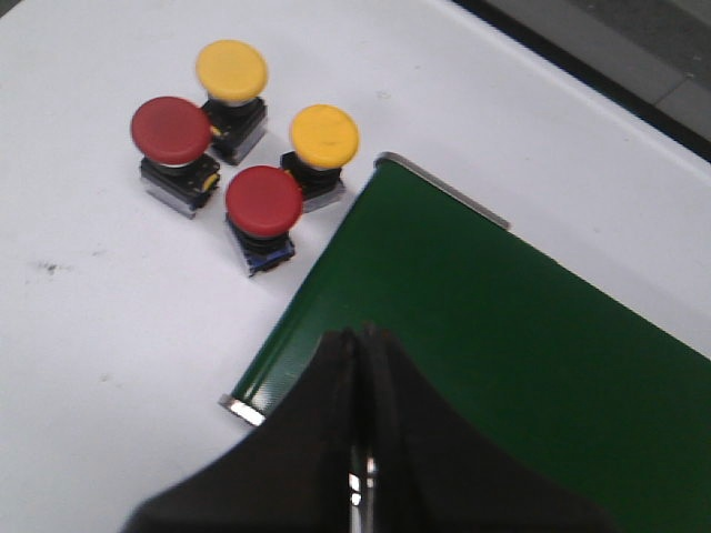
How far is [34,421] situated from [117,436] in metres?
0.041

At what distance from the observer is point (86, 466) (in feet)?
0.921

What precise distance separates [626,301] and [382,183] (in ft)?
0.676

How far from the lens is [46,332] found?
0.297m

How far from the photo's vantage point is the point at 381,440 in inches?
3.14

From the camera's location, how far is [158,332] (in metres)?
0.310

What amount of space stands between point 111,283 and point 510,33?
13.99 inches

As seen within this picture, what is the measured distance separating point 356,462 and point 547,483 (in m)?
0.047

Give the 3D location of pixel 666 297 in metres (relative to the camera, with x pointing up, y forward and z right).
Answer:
(-0.039, 0.388, 0.219)

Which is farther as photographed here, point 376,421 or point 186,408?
point 186,408

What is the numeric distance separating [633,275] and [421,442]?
36.7 centimetres

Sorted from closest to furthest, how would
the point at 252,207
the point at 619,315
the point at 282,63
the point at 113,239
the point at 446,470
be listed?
the point at 446,470, the point at 252,207, the point at 619,315, the point at 113,239, the point at 282,63

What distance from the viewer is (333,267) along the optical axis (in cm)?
27.3

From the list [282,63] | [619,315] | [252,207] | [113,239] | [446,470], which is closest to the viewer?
[446,470]

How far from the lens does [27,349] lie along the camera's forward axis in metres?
0.293

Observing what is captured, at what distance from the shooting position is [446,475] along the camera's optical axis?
0.214 feet

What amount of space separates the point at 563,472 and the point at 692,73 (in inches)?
11.69

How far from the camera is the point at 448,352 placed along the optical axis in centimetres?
26.9

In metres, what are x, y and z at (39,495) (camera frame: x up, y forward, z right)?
(-0.126, 0.272, -0.157)

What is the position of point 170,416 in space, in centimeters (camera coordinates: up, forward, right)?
(-9.5, 29.6, -10.0)

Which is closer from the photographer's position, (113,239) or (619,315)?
(619,315)

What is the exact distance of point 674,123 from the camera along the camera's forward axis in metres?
0.439

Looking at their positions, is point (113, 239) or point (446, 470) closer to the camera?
point (446, 470)
